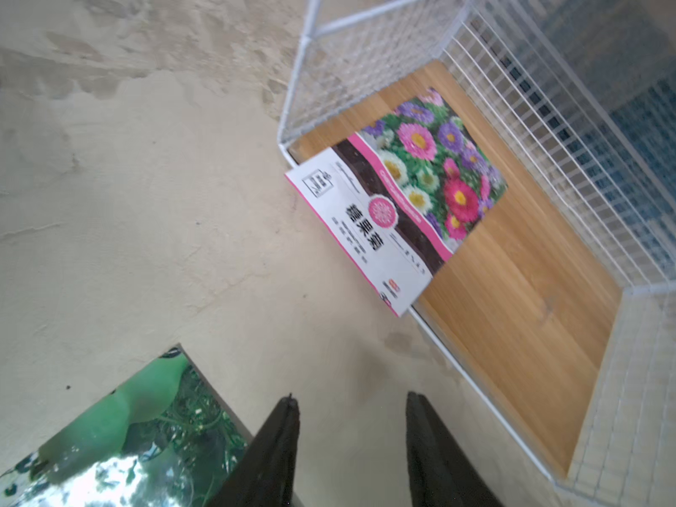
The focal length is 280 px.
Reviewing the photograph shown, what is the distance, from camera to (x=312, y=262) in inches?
7.51

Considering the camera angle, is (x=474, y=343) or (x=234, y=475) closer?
(x=234, y=475)

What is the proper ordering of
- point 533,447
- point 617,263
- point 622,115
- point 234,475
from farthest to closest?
point 622,115 → point 617,263 → point 533,447 → point 234,475

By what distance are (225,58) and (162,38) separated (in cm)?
4.0

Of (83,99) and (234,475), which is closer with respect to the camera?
(234,475)

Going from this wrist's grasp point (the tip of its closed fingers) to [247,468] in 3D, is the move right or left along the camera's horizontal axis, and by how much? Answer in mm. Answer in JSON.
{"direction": "left", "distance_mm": 26}

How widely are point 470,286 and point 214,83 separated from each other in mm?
232

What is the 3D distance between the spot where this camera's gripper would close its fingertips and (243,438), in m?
0.088

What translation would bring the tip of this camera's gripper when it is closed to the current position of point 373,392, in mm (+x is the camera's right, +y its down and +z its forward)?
(17, 32, 85)

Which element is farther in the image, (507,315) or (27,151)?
(507,315)

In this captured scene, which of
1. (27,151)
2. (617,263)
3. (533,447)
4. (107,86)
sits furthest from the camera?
(617,263)

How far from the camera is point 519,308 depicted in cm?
22.3

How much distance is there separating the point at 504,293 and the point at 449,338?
6.6 cm

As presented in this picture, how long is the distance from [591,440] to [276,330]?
248 mm

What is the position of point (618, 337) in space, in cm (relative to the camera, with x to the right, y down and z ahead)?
(25.7, 7.2, 24.7)

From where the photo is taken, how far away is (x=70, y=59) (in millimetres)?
176

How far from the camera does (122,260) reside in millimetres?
157

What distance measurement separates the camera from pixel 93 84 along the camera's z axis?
177 mm

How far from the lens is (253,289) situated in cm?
17.4

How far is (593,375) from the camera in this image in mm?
231

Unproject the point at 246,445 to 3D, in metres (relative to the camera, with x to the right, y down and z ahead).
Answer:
(-0.047, 0.093, 0.151)

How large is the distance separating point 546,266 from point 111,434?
1.051ft

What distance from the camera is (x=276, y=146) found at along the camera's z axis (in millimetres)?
206

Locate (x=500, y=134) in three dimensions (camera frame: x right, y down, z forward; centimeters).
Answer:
(16.6, -11.3, 28.1)

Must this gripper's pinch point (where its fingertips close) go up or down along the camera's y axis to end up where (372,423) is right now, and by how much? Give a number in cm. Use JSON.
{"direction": "down", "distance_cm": 4.8}

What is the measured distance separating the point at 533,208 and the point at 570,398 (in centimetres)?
15.7

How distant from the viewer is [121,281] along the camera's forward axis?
15.4cm
